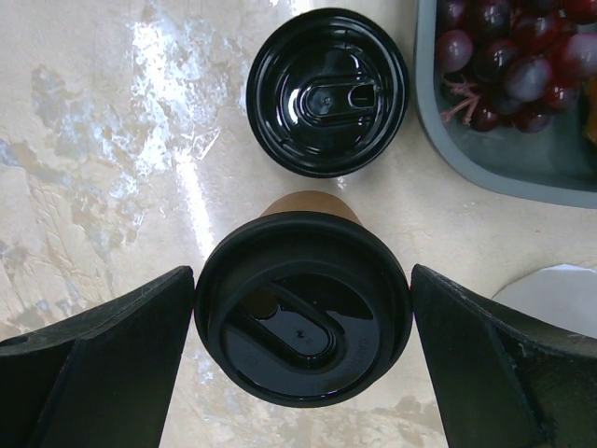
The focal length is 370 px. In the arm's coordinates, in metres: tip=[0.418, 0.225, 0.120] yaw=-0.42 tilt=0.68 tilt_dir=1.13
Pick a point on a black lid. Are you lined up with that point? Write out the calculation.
Black lid: at (328, 83)
Spot straight below the gripper: (302, 273)
Error right in the image ≈ 0.016 m
Error up in the image ≈ 0.088 m
Image right, in the arm's axes = (cos(yaw), sin(yaw)) = (cos(-0.42), sin(-0.42)) = (0.913, -0.408)
Image up, in the arm's axes = (-sin(yaw), cos(yaw)) = (0.408, 0.913)
Move = error right × image right + error up × image up = 0.016 × (0.913, -0.408) + 0.088 × (0.408, 0.913) = (0.051, 0.074) m
Target = tip + move = (0.418, 0.225) + (0.051, 0.074) = (0.469, 0.299) m
Length of the move = √(0.051² + 0.074²) = 0.090 m
Lined up (within 0.02 m)? 0.090 ≥ 0.02, so no
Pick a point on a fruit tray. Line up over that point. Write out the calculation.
Fruit tray: at (548, 165)
Spot straight below the gripper: (302, 273)
Error right in the image ≈ 0.162 m
Error up in the image ≈ 0.042 m
Image right, in the arm's axes = (cos(yaw), sin(yaw)) = (cos(-0.42), sin(-0.42)) = (0.913, -0.408)
Image up, in the arm's axes = (-sin(yaw), cos(yaw)) = (0.408, 0.913)
Move = error right × image right + error up × image up = 0.162 × (0.913, -0.408) + 0.042 × (0.408, 0.913) = (0.165, -0.028) m
Target = tip + move = (0.418, 0.225) + (0.165, -0.028) = (0.583, 0.197) m
Length of the move = √(0.165² + (-0.028)²) = 0.167 m
Already lined up (within 0.02 m)? 0.167 ≥ 0.02, so no
